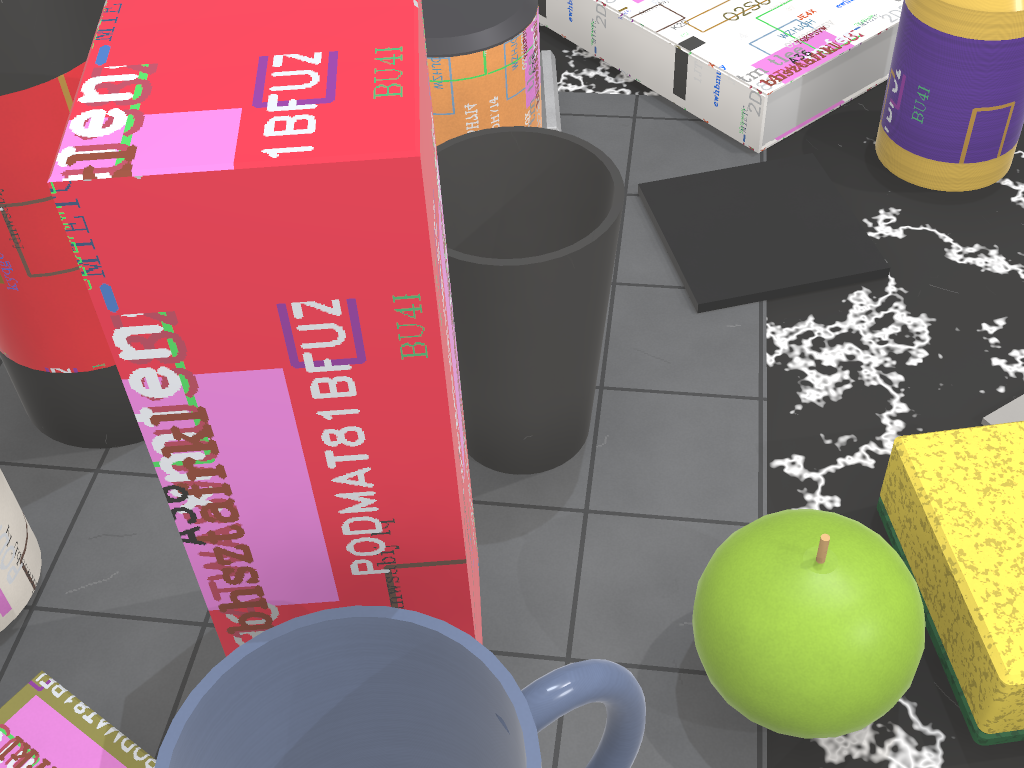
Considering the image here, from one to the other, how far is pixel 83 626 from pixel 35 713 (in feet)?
0.181

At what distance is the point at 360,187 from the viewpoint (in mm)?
227

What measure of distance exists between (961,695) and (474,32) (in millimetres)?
262

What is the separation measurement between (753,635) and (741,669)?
0.036ft

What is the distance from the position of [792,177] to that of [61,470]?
0.325 meters

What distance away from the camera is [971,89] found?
517 millimetres

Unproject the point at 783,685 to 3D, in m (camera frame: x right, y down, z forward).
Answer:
(0.073, 0.081, 0.341)

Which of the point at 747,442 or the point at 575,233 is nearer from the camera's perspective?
the point at 575,233

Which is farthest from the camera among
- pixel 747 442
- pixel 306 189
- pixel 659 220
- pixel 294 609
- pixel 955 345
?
pixel 659 220

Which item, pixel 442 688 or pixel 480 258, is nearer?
pixel 442 688

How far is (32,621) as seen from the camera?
1.368 feet

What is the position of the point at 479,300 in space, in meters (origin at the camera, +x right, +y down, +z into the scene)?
(-0.010, -0.025, 0.382)

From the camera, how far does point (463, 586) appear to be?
12.47 inches

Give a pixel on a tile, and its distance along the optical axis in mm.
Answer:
[760, 232], 531 mm

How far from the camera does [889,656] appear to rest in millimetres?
341

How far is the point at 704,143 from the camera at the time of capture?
0.585m

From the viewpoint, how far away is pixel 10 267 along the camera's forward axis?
0.406 m

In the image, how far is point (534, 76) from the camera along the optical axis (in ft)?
1.500
